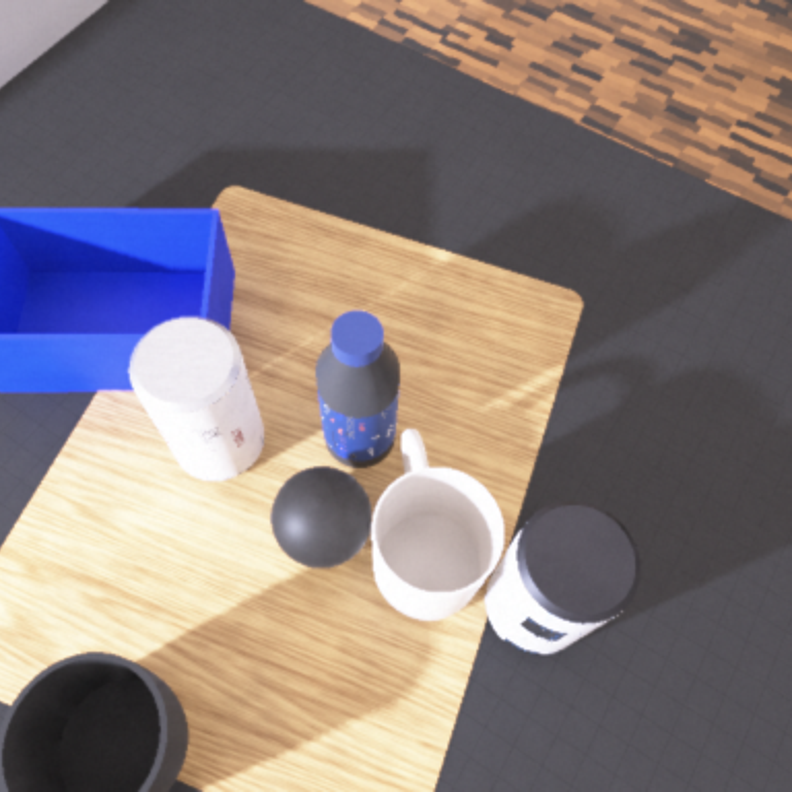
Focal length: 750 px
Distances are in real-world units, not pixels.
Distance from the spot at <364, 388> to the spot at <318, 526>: 9.1 cm
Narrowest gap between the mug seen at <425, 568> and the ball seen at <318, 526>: 0.5 cm
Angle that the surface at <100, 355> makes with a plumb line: 0 deg
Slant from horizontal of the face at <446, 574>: 0 deg
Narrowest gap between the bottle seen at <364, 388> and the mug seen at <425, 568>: 1.1 cm
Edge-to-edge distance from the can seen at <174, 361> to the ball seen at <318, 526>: 3.8 cm
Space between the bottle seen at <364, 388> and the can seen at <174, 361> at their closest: 4.4 cm
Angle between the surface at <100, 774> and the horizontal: 0 deg
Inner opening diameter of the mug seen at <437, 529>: 7.4 cm
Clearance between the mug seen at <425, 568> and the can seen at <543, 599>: 0.4 cm
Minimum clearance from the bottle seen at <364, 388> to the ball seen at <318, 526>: 1.7 cm
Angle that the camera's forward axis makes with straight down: 27 deg
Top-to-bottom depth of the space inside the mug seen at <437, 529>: 8.3 cm
